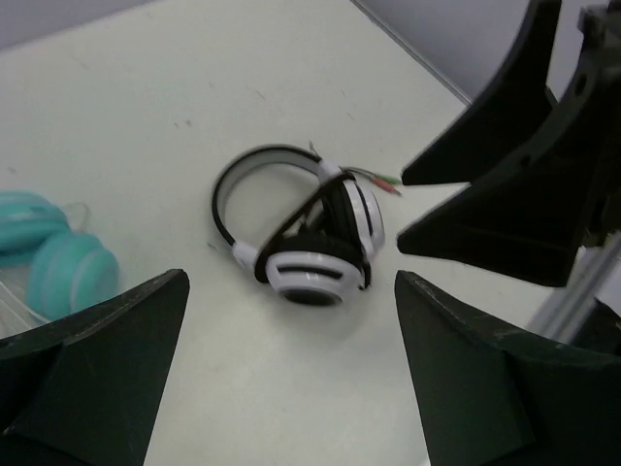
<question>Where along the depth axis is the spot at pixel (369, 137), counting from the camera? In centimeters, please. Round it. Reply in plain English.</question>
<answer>The spot at pixel (369, 137) is at a depth of 55 centimeters.</answer>
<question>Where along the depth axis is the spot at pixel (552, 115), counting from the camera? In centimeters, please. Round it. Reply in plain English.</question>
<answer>The spot at pixel (552, 115) is at a depth of 15 centimeters.</answer>
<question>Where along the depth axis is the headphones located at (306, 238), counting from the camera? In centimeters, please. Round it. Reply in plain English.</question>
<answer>The headphones located at (306, 238) is at a depth of 36 centimeters.</answer>
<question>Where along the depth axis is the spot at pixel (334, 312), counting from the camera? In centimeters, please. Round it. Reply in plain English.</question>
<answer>The spot at pixel (334, 312) is at a depth of 44 centimeters.</answer>
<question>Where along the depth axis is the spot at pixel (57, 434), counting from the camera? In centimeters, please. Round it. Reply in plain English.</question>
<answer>The spot at pixel (57, 434) is at a depth of 7 centimeters.</answer>
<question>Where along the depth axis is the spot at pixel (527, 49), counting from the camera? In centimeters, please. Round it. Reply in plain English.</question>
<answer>The spot at pixel (527, 49) is at a depth of 19 centimeters.</answer>
